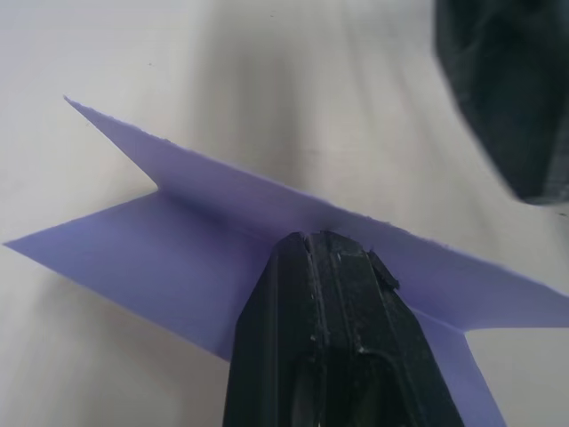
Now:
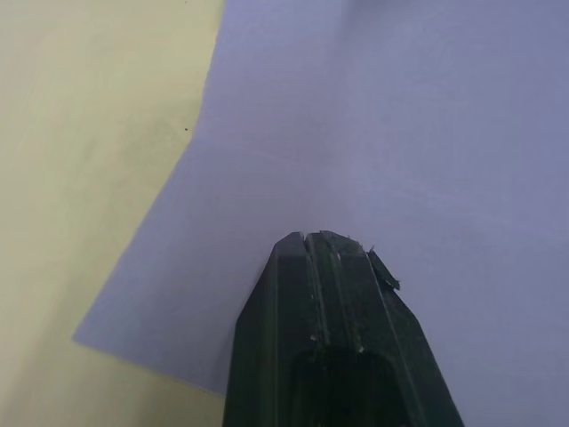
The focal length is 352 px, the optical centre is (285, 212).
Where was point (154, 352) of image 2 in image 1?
out of view
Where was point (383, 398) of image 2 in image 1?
on the gripper
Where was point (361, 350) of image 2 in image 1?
on the gripper
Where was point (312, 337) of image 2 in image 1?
on the gripper
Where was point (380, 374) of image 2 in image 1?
on the gripper
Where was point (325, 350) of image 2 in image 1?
on the gripper
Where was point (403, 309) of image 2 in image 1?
on the gripper
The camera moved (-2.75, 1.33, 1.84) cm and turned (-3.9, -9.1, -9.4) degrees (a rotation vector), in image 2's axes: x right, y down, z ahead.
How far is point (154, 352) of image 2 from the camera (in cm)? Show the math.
Same point in image 1: out of view, so can't triangulate
Depth by eye ≈ 8.2 cm
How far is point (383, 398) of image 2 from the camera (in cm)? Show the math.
Same point in image 1: it moves with the camera, so can't triangulate
Depth by eye ≈ 5.4 cm
